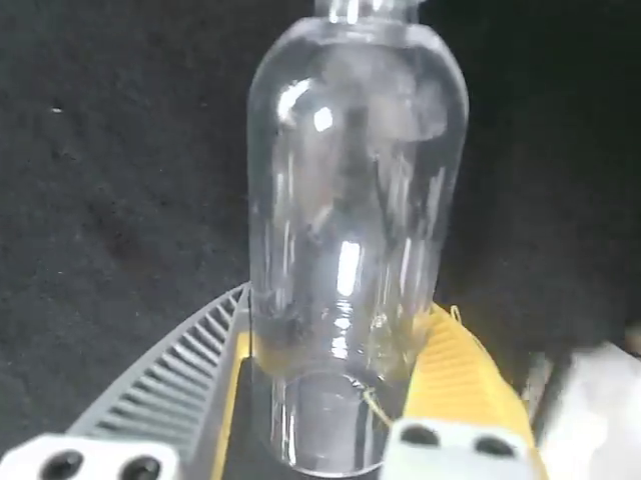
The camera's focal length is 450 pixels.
How far into the scene is pixel column 589, row 56, counting from the camera?
A) 10.4 centimeters
B) 4.9 centimeters
A

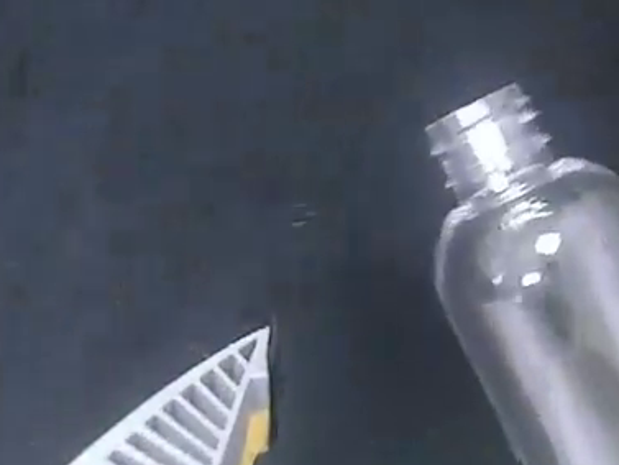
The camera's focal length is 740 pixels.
How far into the scene is pixel column 92, row 76, counting from the camera?
A) 8.1 centimeters
B) 16.0 centimeters
B

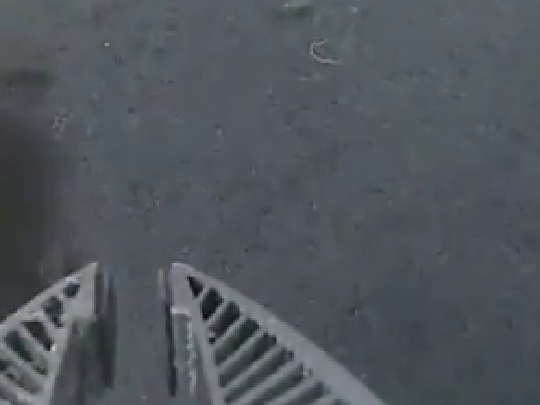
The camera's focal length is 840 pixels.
How far into the scene is pixel column 248, row 220, counting from the camera?
A) 7.9 centimeters
B) 16.4 centimeters
C) 11.3 centimeters
D) 23.6 centimeters
D

